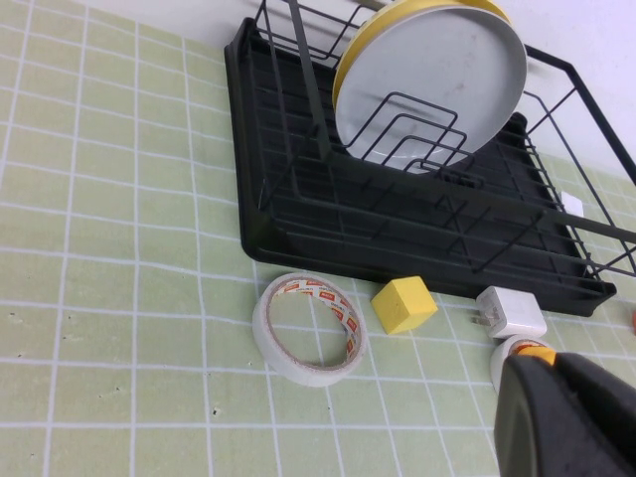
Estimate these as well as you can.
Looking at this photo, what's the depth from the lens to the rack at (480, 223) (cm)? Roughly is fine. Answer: The camera is 68 cm from the rack at (480, 223).
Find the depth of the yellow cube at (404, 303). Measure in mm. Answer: It's roughly 512 mm from the lens.
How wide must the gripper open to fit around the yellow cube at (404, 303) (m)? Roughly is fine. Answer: Something like 0.05 m.
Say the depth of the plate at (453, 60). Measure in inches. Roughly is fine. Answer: Its depth is about 24 in.
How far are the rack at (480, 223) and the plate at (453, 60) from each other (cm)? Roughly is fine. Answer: About 18 cm.
